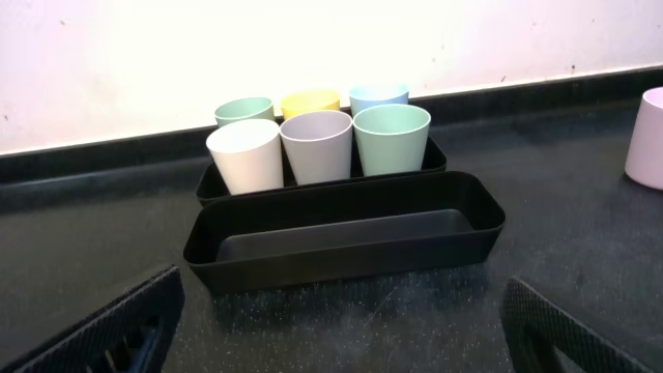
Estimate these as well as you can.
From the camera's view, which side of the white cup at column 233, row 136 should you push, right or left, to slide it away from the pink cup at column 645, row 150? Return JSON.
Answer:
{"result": "right"}
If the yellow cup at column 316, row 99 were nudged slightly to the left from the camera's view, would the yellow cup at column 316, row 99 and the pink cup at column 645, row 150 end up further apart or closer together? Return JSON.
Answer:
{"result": "further apart"}
